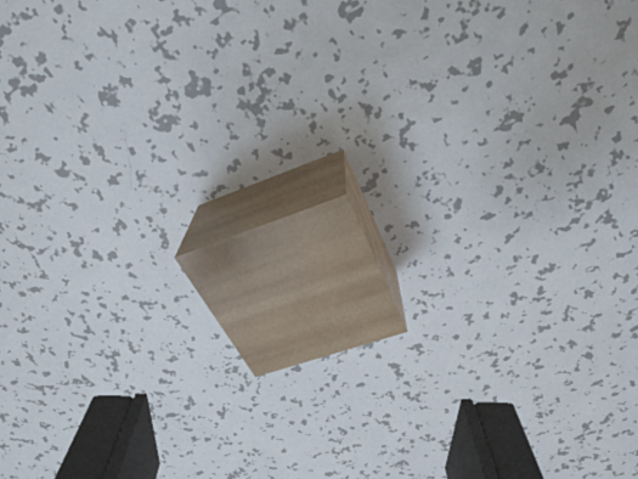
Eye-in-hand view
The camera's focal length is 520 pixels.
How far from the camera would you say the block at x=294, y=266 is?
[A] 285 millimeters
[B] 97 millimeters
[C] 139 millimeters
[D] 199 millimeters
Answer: C
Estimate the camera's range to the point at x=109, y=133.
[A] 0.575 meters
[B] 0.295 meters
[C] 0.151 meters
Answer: C
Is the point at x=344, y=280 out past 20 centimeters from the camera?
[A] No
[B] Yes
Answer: A
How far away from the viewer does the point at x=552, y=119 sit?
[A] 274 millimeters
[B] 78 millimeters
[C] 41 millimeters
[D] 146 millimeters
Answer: D
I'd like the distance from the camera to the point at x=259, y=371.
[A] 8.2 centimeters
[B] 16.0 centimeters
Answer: B
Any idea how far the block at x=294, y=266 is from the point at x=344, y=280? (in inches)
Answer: 0.6 inches
